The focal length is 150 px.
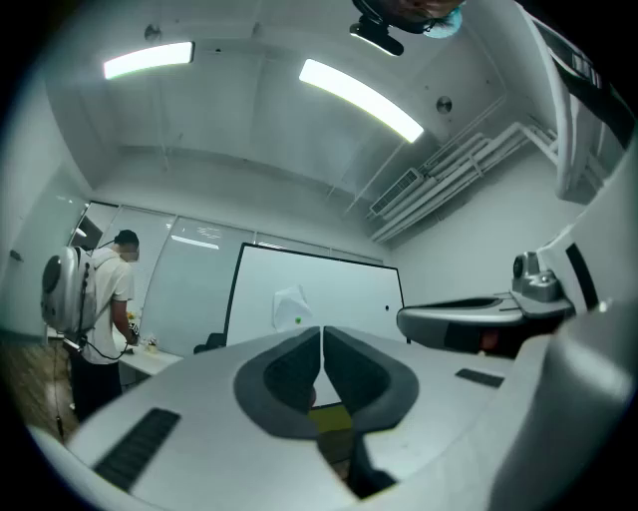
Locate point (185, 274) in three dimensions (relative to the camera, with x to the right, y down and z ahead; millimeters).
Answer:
(-1486, 236, 1326)

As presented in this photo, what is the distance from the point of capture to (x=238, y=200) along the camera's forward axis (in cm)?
193.5

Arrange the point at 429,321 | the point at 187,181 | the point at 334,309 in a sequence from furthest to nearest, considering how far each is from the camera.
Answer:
the point at 187,181, the point at 334,309, the point at 429,321

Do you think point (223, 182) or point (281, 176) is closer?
point (223, 182)

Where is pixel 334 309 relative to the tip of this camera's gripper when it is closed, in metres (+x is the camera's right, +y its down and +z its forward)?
(0.071, 0.276, 0.738)

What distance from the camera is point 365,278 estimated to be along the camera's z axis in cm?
102.9

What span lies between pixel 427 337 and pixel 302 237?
2.12m

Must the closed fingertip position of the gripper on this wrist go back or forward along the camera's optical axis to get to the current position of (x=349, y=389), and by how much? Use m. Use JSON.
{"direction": "back", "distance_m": 0.037}

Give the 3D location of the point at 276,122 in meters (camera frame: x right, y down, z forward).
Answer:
(-0.542, -1.611, 1.461)

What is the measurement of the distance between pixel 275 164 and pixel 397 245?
259.2 centimetres

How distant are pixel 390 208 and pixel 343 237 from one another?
2.891 ft

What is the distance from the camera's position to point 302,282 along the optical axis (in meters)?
0.85

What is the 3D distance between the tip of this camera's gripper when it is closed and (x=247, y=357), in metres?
0.07

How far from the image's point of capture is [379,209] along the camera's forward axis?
221.5cm

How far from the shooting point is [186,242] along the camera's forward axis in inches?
57.15

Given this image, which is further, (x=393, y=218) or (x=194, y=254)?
(x=393, y=218)

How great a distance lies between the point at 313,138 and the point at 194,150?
72.75 inches

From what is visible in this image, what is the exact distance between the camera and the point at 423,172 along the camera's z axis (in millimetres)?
1764

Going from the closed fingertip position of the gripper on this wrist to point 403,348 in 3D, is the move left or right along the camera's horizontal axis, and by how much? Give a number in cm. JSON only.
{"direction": "right", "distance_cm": 3.5}

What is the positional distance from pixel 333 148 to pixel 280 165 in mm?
820

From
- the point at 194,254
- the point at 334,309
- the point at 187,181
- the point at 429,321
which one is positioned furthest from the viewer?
the point at 187,181

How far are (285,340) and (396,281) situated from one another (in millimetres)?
1232

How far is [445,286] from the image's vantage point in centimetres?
181.3

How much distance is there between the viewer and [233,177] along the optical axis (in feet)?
6.66

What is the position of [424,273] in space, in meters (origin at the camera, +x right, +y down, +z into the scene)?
(1.684, 0.333, 2.171)

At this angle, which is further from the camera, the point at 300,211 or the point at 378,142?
the point at 300,211

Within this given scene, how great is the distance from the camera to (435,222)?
6.876ft
